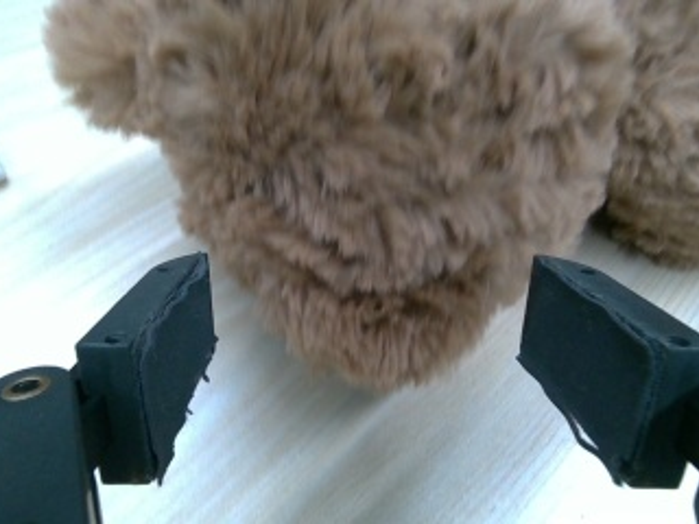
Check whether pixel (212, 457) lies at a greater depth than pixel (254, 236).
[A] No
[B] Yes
B
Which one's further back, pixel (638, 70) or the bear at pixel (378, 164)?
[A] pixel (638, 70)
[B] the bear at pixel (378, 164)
A
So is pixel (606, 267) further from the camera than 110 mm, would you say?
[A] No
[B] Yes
B
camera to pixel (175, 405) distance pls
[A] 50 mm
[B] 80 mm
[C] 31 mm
B
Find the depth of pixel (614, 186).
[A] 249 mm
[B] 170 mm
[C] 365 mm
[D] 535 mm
B
